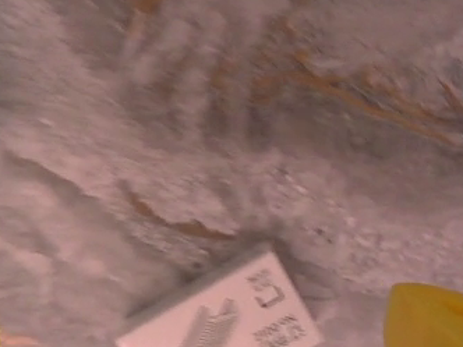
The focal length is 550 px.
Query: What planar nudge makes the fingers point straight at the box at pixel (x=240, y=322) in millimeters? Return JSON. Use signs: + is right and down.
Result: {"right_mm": 16, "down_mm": 54}
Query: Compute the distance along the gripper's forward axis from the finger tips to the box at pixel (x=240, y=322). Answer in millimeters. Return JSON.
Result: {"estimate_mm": 49}
